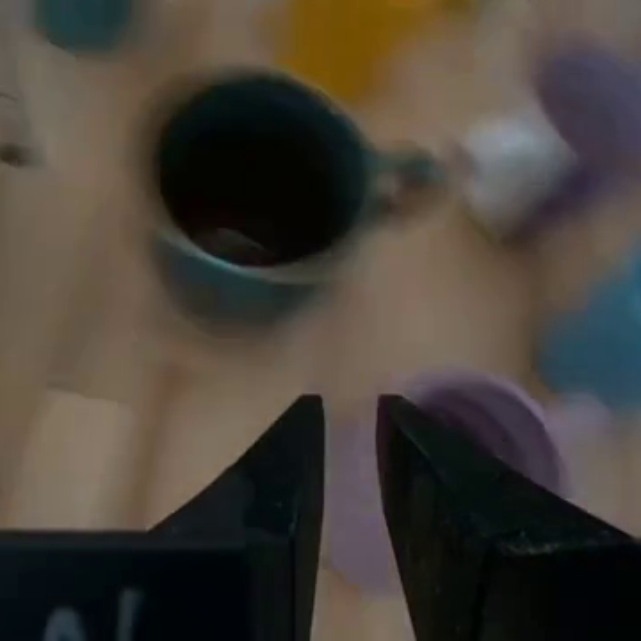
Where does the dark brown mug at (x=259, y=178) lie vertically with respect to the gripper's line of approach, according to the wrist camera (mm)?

up: 27

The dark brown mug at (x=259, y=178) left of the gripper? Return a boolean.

True

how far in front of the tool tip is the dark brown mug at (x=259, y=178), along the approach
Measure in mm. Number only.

199

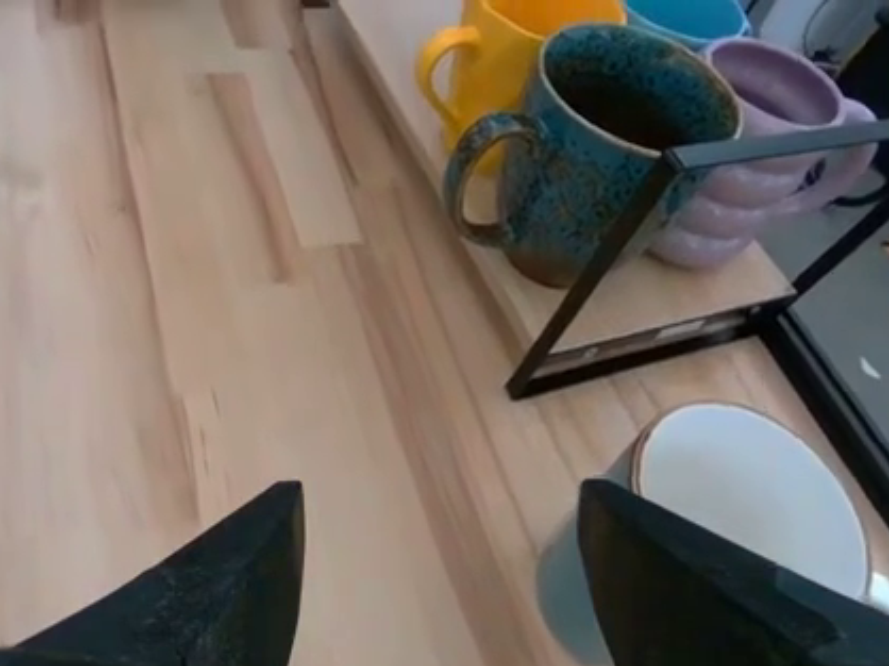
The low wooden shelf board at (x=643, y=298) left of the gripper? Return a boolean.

False

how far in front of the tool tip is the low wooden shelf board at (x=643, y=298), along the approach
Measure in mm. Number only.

304

